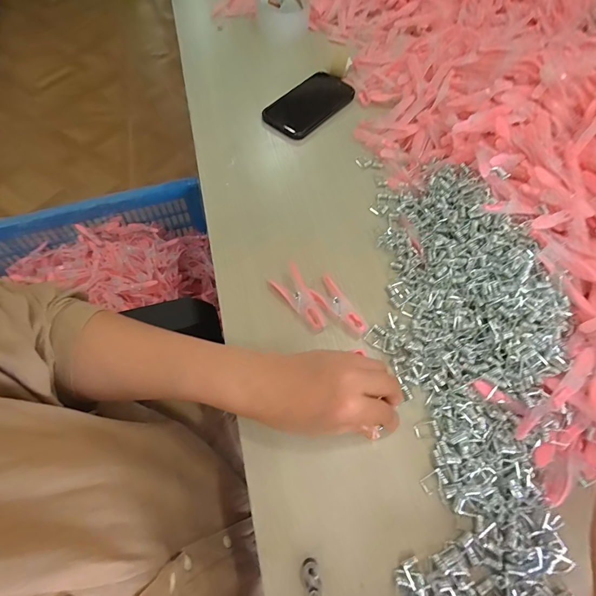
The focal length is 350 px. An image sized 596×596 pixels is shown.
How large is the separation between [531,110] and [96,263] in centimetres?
84.7

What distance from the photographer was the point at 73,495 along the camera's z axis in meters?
0.197

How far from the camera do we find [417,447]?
32.1 cm

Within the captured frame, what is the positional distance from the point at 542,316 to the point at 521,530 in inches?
7.62

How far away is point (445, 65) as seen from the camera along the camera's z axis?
52.5cm

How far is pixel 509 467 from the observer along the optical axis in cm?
31.2

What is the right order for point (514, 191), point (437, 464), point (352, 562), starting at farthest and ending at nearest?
point (514, 191) > point (437, 464) > point (352, 562)

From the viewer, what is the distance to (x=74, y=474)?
0.208 m

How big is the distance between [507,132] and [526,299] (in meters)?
0.233

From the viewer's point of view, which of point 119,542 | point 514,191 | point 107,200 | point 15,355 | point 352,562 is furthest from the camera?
point 107,200

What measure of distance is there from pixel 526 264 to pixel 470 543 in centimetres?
26.8

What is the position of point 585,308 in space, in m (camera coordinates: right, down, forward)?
(0.303, 0.011, 0.368)

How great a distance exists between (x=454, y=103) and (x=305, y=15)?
0.347 meters

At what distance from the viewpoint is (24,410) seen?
0.713 ft

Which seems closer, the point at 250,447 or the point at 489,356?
the point at 250,447

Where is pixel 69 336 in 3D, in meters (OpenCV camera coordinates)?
(-0.185, 0.031, 0.283)

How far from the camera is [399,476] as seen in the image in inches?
12.16

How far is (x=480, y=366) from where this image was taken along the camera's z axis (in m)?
0.340

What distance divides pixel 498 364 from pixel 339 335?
0.511 feet

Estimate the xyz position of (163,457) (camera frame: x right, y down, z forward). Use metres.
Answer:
(-0.128, 0.151, 0.331)

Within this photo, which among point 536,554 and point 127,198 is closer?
point 536,554

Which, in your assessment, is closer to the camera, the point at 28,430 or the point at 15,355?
the point at 28,430

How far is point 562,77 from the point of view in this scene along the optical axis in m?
0.457
